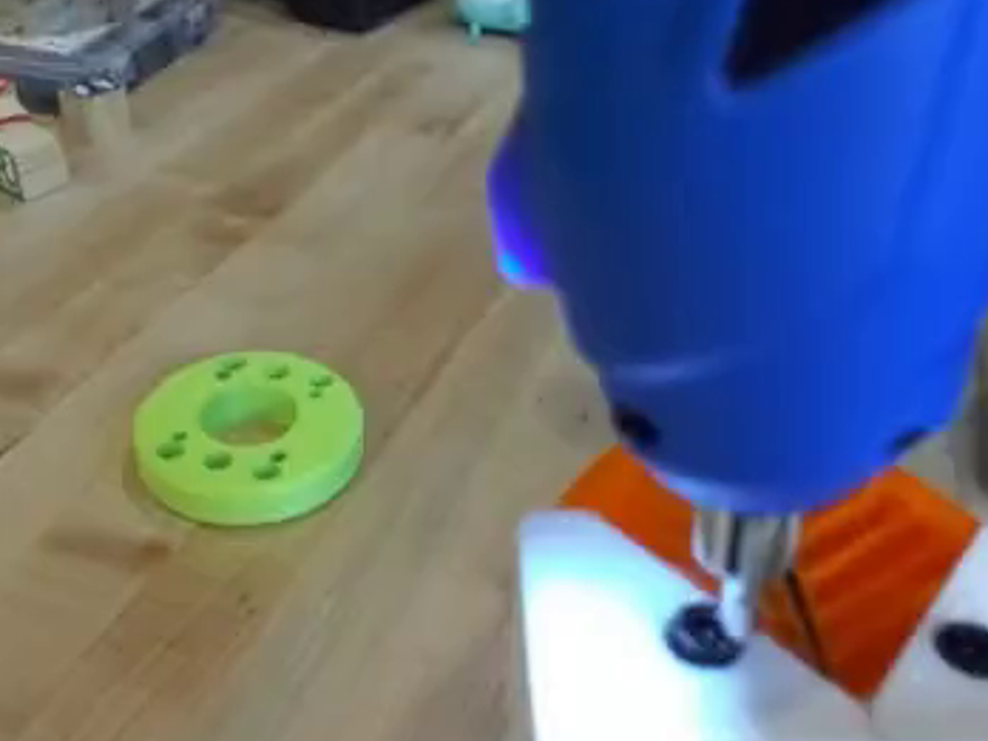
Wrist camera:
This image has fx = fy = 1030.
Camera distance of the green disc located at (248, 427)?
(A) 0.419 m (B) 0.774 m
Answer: A
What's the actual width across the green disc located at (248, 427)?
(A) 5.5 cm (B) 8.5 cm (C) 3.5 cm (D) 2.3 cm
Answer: B
